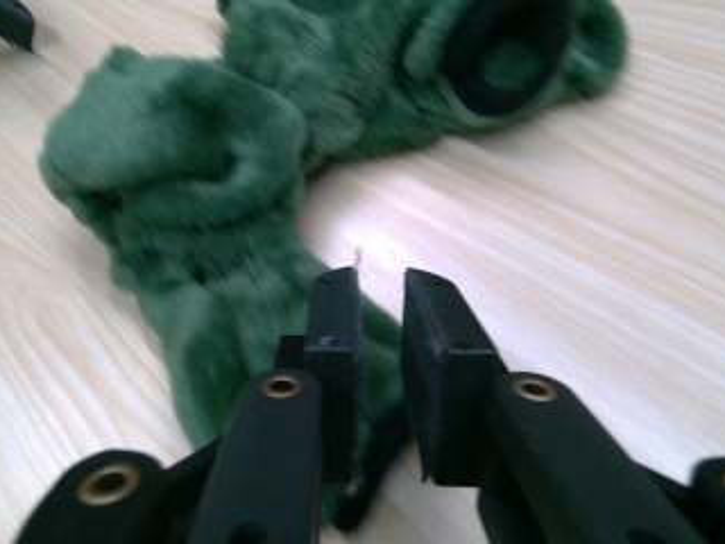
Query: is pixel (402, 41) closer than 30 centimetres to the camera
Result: yes
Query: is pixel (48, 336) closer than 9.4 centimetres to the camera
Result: no
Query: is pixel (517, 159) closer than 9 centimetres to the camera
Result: no
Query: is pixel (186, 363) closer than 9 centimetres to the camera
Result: no
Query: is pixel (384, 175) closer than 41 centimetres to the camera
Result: yes
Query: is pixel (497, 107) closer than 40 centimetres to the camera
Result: yes
